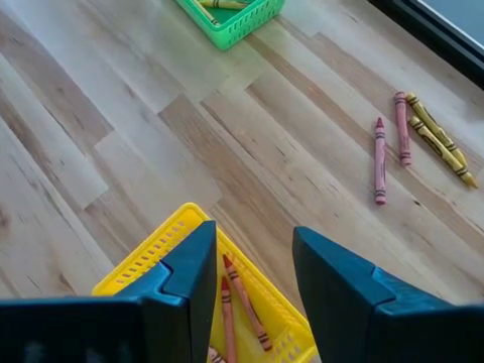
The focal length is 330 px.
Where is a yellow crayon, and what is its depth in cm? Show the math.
Position in the image: (417, 124)
Edge pixels: (410, 118), (476, 186)
Apparent size = √((476 − 410)² + (186 − 118)²) = 95 px
Actual size ≈ 9.1 cm
Distance = focal length × actual size ÷ apparent size = 330 × 9.1 ÷ 95 = 31.6 cm
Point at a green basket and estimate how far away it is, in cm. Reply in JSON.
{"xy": [240, 21], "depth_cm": 33.1}
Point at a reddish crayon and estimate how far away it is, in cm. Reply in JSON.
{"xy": [381, 193], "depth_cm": 31.9}
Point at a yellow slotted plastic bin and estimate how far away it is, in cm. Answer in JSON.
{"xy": [137, 263], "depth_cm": 27.7}
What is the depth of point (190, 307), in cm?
6.3
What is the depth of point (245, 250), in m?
0.319
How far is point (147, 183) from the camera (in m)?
0.342
